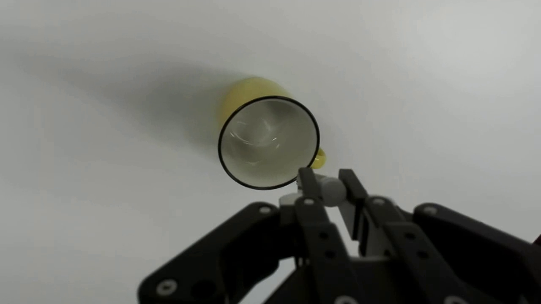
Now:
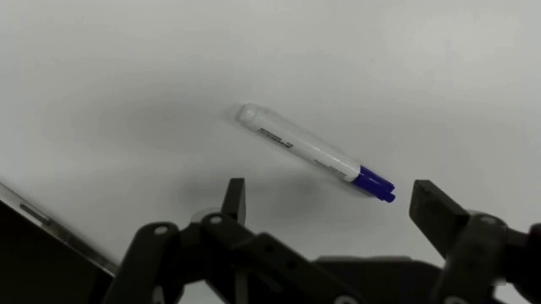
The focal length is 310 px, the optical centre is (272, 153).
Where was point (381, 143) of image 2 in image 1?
out of view
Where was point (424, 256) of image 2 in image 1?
[334, 61]
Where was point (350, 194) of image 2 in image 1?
out of view
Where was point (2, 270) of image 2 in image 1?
out of view
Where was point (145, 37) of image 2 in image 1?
out of view
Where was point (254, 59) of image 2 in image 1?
out of view
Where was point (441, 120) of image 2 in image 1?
out of view
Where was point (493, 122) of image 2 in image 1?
out of view
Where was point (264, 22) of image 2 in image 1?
out of view
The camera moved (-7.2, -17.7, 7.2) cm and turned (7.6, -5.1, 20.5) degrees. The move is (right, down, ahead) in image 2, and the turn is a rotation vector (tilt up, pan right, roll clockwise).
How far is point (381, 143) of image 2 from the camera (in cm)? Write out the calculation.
In image 1: out of view, so can't triangulate
Depth by eye ≈ 24.2 cm
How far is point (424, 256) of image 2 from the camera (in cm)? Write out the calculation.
In image 1: (334, 61)
Lens distortion: small
With the camera's turn undone = (334, 61) rotated by (-7.6, 5.1, -20.5) degrees = (331, 82)
Parallax in y = 82 - 256 = -174 px
Pixels from centre = 82 - 153 = -71 px
Depth = (focal length × move down - pixels from centre × move ahead) / parallax = (310 × (-17.7) - (-71) × 7.2) / (-174) = (-5487 - (-511.2)) / (-174) = -4975.8 / (-174) = 28.6 cm
